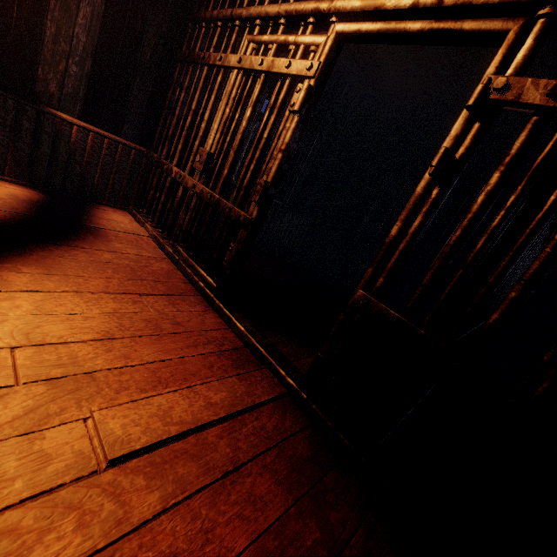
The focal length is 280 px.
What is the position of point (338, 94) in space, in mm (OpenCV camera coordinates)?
(1121, -3462, 5238)

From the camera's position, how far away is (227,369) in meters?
1.84

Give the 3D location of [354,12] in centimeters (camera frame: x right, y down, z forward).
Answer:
(49, -171, 179)

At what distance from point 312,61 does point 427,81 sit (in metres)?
4.35

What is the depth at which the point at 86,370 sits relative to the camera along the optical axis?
137 centimetres

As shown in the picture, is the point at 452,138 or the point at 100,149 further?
the point at 100,149

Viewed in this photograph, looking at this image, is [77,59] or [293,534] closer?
[293,534]

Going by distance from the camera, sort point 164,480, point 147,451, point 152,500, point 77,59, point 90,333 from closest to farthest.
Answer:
point 152,500, point 164,480, point 147,451, point 90,333, point 77,59

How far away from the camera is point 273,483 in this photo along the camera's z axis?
128 cm

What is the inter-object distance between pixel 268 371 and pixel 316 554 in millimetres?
1017

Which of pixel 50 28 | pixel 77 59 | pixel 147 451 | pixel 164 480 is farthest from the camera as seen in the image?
pixel 77 59

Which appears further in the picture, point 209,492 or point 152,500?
point 209,492

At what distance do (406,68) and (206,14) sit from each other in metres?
3.76

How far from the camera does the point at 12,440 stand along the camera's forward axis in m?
0.99

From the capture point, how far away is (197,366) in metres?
1.74

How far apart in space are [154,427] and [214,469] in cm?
32

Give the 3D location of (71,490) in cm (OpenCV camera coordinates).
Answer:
(-70, 72, 94)

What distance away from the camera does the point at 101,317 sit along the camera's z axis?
5.75 ft

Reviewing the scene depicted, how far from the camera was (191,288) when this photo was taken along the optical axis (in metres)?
2.64

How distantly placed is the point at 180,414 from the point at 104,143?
3.38m

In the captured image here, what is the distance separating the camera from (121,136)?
3.41 meters

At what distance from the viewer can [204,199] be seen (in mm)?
2705

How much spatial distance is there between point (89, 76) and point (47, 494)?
373 cm
